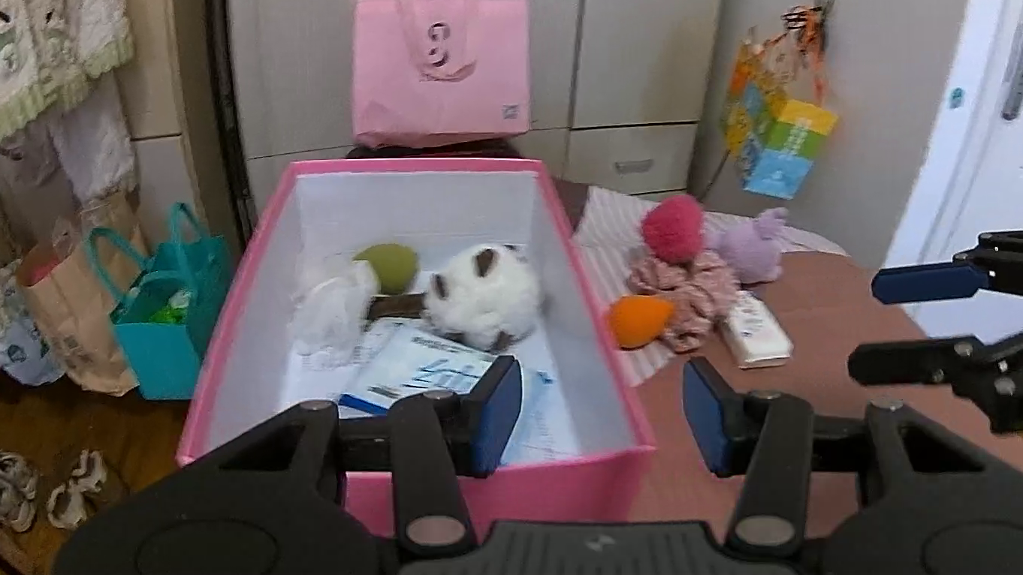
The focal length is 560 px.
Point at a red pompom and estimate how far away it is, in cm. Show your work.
Position in the image: (672, 226)
Opposite edges: (672, 196), (672, 264)
Span in pixels = 264 - 196 = 68 px
Physical span ~ 5.9 cm
Depth = focal length * physical span / span in pixels = 560 * 5.9 / 68 = 48.6 cm
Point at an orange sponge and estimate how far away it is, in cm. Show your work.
Position in the image: (640, 320)
Opposite edges: (640, 294), (643, 346)
Span in pixels = sqrt((643 - 640)**2 + (346 - 294)**2) = 52 px
Physical span ~ 4.1 cm
Depth = focal length * physical span / span in pixels = 560 * 4.1 / 52 = 44.2 cm
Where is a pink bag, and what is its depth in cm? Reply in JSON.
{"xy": [441, 72], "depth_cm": 92.9}
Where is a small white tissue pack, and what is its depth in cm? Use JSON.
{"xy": [756, 331], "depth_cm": 44.2}
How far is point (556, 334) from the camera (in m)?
0.390
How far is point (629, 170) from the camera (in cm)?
136.9
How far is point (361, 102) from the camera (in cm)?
88.4
